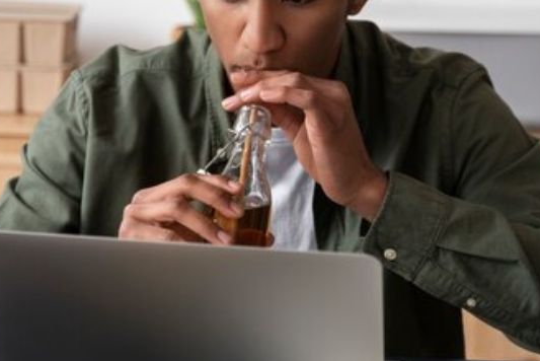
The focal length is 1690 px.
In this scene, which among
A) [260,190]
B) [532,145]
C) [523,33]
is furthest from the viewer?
[523,33]

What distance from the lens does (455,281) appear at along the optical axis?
1896 mm

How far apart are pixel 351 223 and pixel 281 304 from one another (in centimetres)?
62

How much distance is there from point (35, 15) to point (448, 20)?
84cm

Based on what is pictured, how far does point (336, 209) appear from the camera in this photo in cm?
212

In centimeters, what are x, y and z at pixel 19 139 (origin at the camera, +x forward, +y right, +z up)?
(335, -50, 8)

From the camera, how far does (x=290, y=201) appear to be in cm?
214

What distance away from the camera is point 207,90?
2170mm

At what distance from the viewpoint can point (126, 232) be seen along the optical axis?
1755 mm

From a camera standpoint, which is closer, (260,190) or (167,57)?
(260,190)

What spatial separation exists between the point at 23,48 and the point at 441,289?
1697 millimetres

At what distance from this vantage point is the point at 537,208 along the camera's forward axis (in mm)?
2054

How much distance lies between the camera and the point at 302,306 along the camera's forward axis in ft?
4.88

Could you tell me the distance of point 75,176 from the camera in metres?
2.13

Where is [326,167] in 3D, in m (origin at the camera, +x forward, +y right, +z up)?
(1.91, 0.06, 0.01)

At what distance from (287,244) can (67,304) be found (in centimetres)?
62

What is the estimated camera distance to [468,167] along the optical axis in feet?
7.04

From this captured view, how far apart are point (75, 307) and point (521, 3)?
2.22 metres

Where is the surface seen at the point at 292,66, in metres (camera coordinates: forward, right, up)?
(2.03, 0.03, 0.14)

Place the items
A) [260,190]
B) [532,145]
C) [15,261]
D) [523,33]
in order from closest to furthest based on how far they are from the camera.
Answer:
[15,261]
[260,190]
[532,145]
[523,33]

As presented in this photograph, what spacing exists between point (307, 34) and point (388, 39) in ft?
0.91

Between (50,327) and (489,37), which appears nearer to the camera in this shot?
(50,327)

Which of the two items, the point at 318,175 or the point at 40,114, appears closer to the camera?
the point at 318,175
